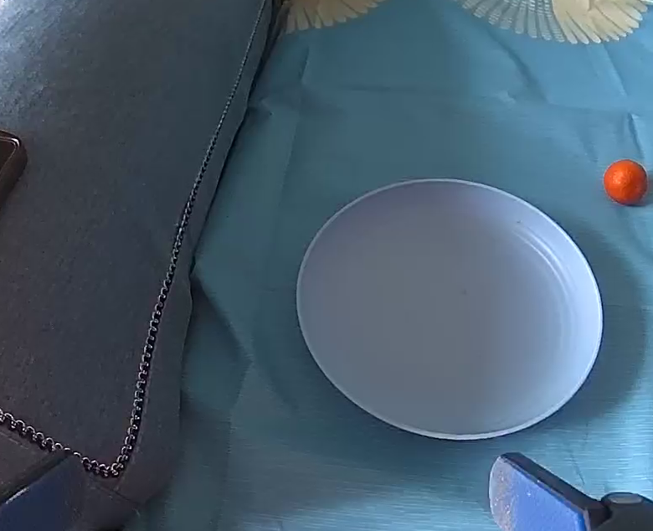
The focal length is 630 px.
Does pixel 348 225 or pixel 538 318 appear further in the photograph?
pixel 348 225

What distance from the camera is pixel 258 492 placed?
0.340 m

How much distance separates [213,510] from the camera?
336 mm

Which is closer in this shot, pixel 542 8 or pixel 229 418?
pixel 229 418

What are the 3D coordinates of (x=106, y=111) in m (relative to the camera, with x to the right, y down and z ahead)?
(-0.131, -0.094, 0.353)

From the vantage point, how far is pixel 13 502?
0.308 feet

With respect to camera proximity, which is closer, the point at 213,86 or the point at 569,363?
the point at 569,363

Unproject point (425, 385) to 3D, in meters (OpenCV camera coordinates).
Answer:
(0.061, 0.073, 0.373)

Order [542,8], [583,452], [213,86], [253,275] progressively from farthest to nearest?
[542,8] > [213,86] > [253,275] > [583,452]

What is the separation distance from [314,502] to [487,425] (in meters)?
0.110

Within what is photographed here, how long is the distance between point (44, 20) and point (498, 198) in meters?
0.344

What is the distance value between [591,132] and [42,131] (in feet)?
1.462

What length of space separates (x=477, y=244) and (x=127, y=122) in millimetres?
250

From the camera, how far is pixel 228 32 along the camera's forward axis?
50.9 centimetres

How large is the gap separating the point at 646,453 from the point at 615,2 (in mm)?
520

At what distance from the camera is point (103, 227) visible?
32.8 cm

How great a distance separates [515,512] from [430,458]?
23.4cm

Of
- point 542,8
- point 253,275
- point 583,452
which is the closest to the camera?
point 583,452

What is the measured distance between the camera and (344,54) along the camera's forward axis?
599 mm

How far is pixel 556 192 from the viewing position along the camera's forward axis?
47.8cm

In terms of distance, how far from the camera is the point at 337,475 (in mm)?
343

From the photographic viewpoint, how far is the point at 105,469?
0.287 m

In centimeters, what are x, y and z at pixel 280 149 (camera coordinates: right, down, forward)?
(-3.9, -9.8, 51.9)
